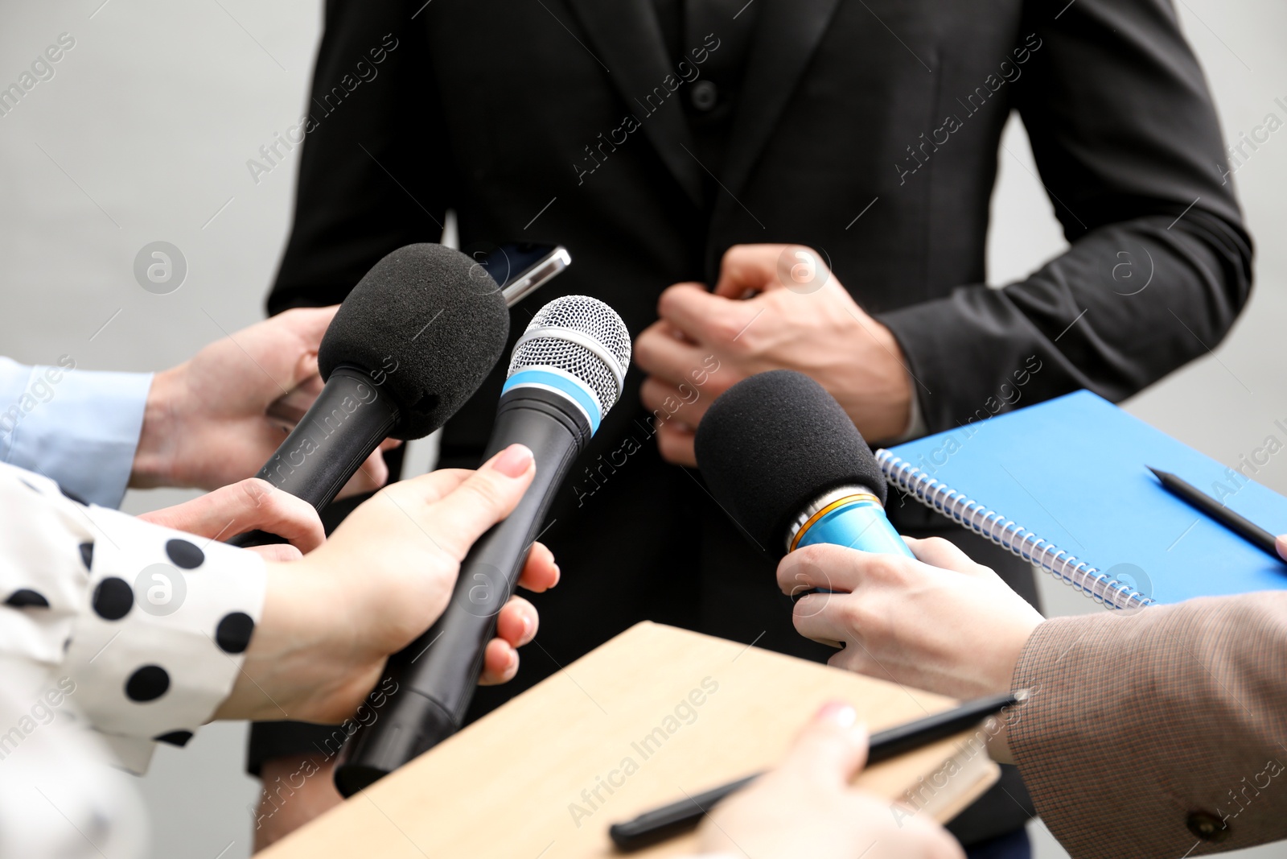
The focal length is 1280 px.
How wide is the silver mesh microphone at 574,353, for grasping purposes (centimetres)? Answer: 4.9
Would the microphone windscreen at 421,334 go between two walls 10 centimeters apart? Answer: yes
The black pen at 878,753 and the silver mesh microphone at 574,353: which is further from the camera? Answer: silver mesh microphone
